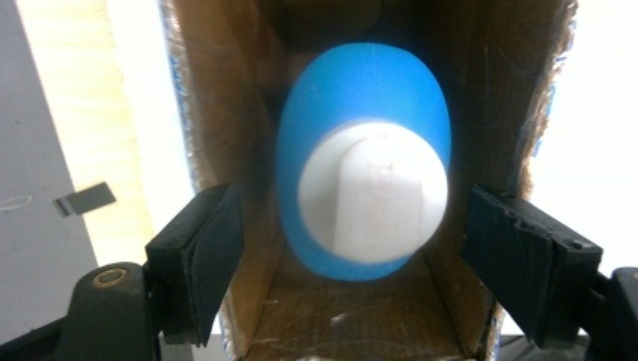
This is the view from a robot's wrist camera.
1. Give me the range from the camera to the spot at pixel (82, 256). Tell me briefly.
The spot at pixel (82, 256) has a depth from the camera of 963 millimetres.
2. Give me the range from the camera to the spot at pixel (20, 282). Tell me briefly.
The spot at pixel (20, 282) has a depth from the camera of 1013 millimetres.
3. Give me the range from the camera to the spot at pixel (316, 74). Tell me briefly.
The spot at pixel (316, 74) has a depth from the camera of 89 millimetres.
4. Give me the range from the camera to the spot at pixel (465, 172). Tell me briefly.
The spot at pixel (465, 172) has a depth from the camera of 119 millimetres.
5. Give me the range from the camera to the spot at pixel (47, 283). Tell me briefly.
The spot at pixel (47, 283) has a depth from the camera of 1005 millimetres.
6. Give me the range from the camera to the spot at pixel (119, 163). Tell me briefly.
The spot at pixel (119, 163) has a depth from the camera of 285 millimetres.
